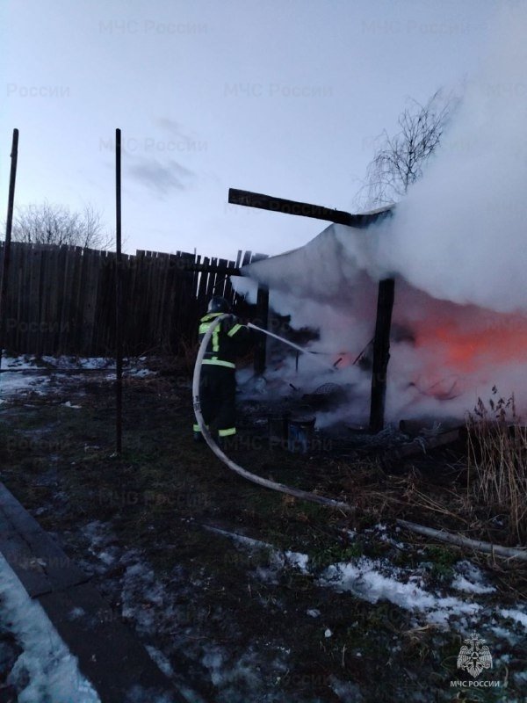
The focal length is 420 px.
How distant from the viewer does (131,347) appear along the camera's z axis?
34.9 feet

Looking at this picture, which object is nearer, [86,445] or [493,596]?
[493,596]

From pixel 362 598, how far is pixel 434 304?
5.50m

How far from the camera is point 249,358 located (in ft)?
35.2

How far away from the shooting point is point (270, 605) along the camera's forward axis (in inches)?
99.0

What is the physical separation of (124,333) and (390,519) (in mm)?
8641

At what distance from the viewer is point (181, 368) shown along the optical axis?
9492 millimetres

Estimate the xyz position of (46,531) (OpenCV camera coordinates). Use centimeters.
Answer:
(-170, 140, 324)

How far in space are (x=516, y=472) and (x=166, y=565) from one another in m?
2.97

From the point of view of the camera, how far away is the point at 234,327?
17.9 ft

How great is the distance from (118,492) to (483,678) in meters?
3.15

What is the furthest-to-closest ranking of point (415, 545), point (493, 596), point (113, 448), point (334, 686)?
point (113, 448) → point (415, 545) → point (493, 596) → point (334, 686)

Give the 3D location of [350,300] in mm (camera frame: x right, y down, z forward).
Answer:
(1616, -943, 7758)

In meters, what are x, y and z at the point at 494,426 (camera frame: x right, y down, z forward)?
(2.45, 0.80, 4.42)

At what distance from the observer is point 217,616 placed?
7.87 ft

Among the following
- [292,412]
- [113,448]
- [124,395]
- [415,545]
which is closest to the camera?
[415,545]

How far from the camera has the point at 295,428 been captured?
204 inches

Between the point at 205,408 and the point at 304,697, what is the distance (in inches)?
153

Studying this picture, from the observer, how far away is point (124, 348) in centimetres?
1042

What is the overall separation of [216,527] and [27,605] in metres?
1.39

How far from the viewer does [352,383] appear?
7.54 m

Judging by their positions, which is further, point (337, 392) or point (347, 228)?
point (337, 392)

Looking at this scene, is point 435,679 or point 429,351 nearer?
point 435,679
